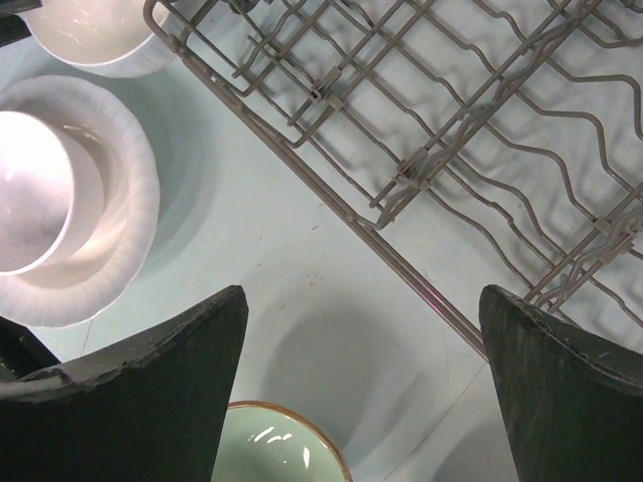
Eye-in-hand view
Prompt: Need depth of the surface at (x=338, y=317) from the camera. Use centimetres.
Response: Around 31 centimetres.

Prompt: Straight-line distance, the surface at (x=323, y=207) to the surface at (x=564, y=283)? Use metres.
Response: Around 0.17 metres.

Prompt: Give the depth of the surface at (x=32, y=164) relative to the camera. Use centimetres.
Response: Around 34 centimetres.

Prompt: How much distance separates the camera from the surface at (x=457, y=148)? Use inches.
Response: Around 11 inches.

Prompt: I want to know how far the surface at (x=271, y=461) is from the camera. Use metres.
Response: Around 0.31 metres.

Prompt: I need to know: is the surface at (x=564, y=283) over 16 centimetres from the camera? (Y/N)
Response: Y.

